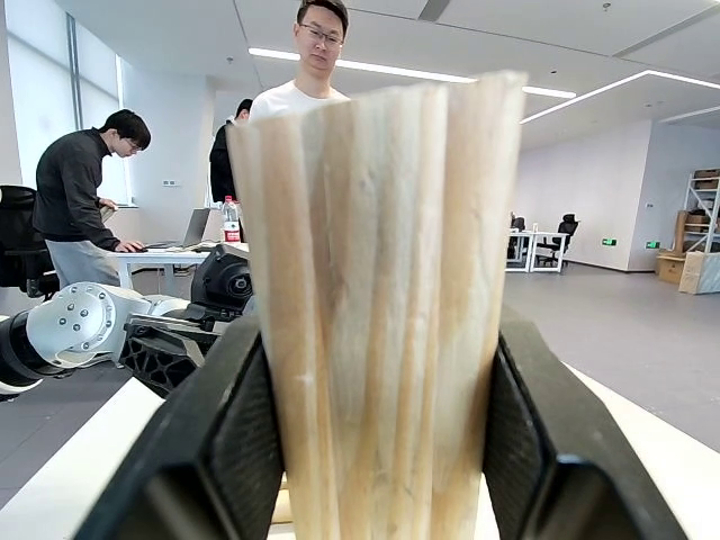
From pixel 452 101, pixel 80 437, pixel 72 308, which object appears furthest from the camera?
pixel 80 437

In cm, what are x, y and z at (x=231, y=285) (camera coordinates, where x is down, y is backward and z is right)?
(-0.1, -24.3, -10.1)

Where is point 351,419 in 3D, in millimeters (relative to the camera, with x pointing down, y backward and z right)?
(26, -68, -4)

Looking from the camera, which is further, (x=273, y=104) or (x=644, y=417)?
(x=273, y=104)

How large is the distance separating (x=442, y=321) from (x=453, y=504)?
0.043 meters

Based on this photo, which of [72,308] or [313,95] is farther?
[313,95]

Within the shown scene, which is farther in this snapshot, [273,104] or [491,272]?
[273,104]

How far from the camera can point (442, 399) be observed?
66 mm

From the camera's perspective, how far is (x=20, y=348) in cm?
25.9

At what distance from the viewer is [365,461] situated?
0.069m

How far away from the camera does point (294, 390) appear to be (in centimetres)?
6.7

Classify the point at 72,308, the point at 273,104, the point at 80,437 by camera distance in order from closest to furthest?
the point at 72,308 → the point at 80,437 → the point at 273,104

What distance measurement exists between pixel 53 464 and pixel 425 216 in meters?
0.476

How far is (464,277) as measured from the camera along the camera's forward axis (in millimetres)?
61

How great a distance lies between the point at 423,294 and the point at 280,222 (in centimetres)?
2.8

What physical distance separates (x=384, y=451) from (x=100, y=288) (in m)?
0.288

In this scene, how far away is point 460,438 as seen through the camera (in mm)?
69

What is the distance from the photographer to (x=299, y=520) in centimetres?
8.2

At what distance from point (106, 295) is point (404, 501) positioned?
28.2 centimetres

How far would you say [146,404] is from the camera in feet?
1.492

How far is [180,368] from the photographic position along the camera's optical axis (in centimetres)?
22.5

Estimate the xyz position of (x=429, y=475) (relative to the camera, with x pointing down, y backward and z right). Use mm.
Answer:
(39, -71, 12)

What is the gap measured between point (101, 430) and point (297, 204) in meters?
0.490
